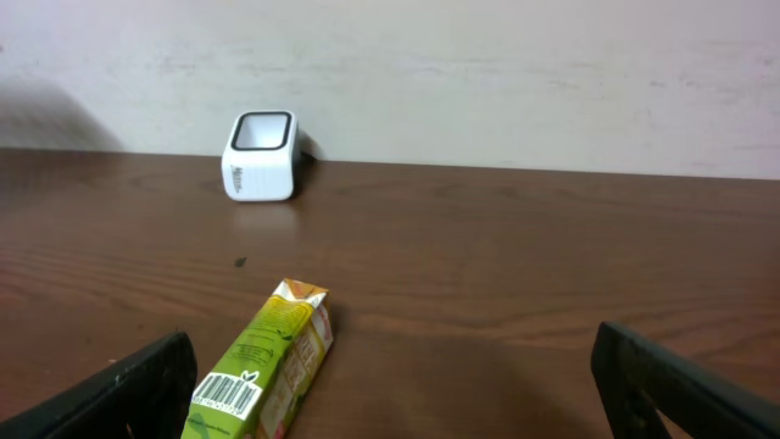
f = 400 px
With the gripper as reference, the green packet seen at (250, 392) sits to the left.
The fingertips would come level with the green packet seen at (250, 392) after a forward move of 8.0 cm.
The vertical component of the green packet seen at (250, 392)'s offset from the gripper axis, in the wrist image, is 10.1 cm down.
